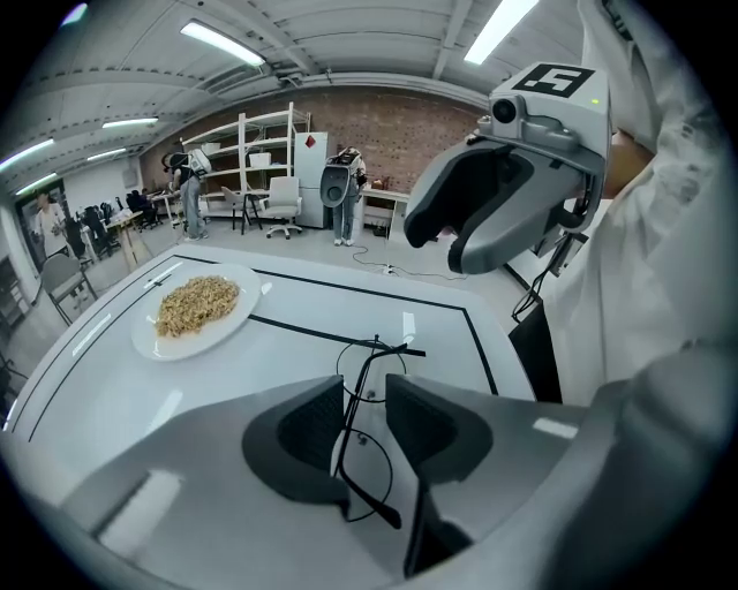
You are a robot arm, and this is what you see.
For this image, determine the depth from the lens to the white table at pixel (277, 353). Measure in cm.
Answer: Its depth is about 12.8 centimeters.
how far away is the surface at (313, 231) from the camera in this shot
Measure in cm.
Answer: It's 282.8 centimeters away.
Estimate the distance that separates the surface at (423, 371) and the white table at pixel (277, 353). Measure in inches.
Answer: Around 4.8 inches, point to point.
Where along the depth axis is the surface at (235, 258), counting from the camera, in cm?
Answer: I'd say 23.8 centimeters.
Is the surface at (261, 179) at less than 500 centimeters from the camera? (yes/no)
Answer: Yes.
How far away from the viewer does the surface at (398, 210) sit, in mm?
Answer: The depth is 2633 millimeters.
